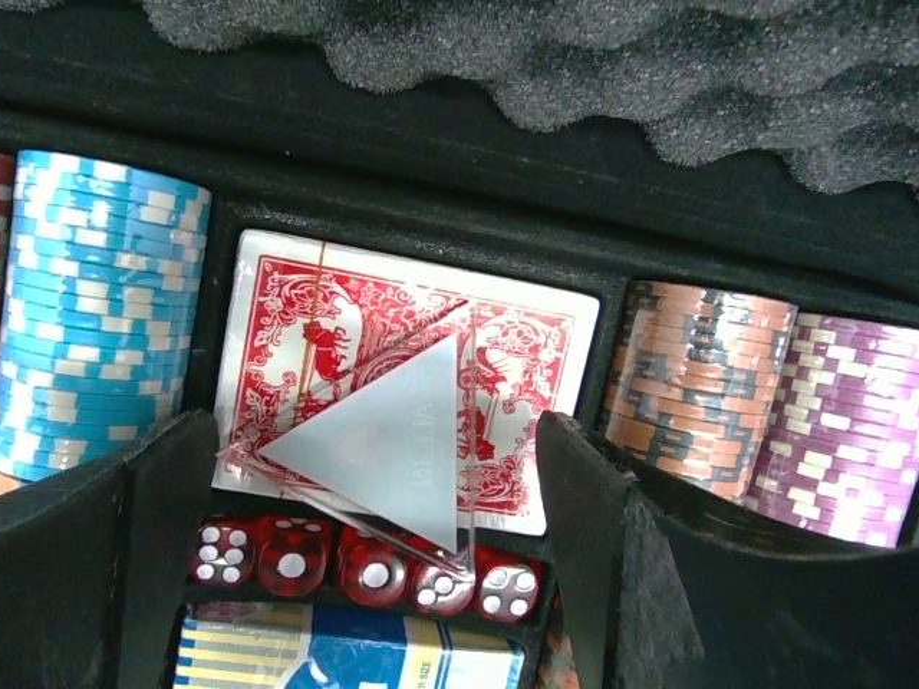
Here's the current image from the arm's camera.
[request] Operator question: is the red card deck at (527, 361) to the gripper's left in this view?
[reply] nope
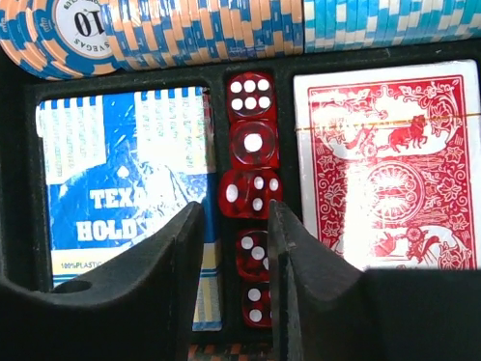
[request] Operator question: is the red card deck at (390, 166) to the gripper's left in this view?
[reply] nope
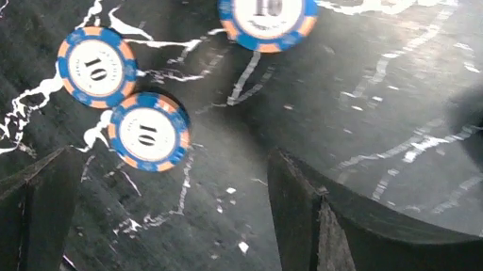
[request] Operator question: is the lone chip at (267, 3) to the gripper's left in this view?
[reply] nope
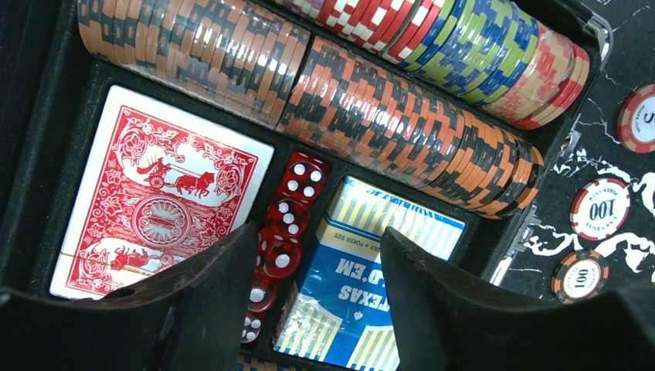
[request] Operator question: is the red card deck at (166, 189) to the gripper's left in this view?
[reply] yep
